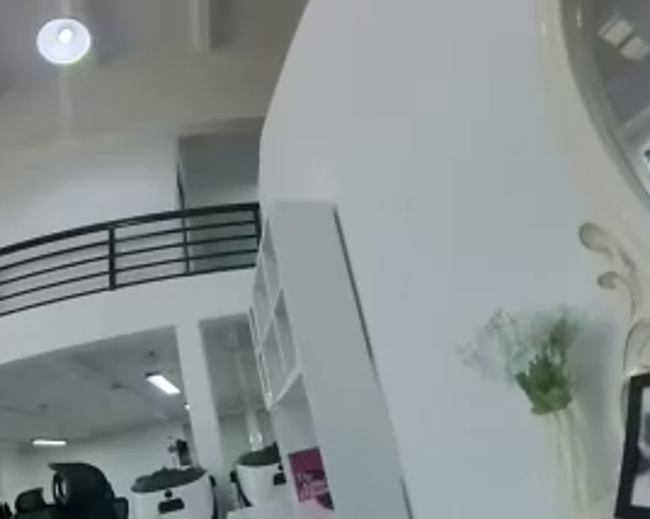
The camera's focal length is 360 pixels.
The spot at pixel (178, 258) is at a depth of 3.96 m.
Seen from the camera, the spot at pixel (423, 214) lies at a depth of 0.86 m.
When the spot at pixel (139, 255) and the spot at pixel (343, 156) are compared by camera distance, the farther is the spot at pixel (139, 255).
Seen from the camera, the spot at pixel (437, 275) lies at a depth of 0.80 m.
